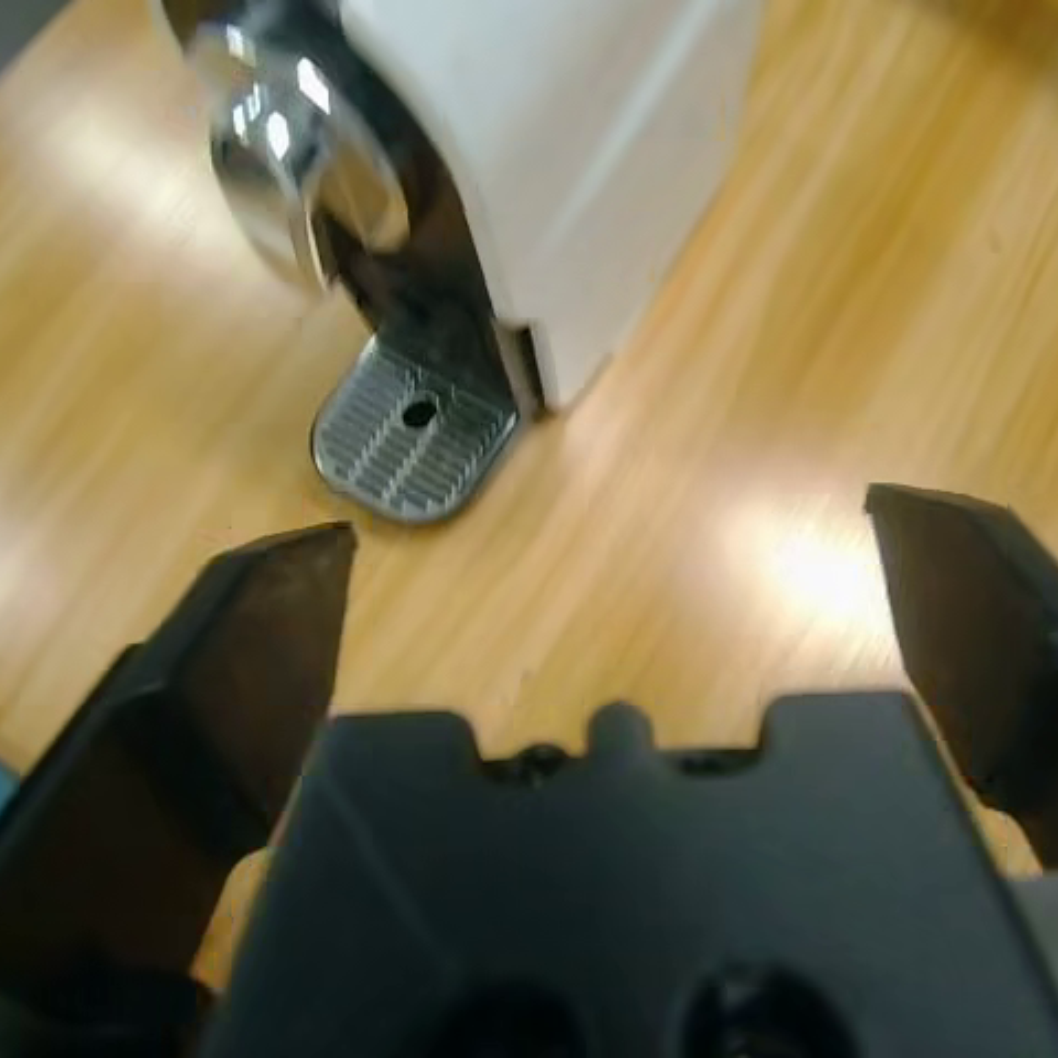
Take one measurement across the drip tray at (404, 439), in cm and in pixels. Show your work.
Actual size ~ 8.5 cm
Edges: (329, 398), (485, 476)
Size in pixels = sqrt((485 - 329)**2 + (476 - 398)**2) = 174 px
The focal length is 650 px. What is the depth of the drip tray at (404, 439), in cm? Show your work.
Depth = focal length * actual size / size in pixels = 650 * 8.5 / 174 = 31.8 cm
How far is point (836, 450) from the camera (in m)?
0.341
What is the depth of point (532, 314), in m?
0.236
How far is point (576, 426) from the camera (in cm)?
34.2
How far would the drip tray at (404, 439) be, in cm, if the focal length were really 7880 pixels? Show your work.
Depth = focal length * actual size / size in pixels = 7880 * 8.5 / 174 = 384.9 cm
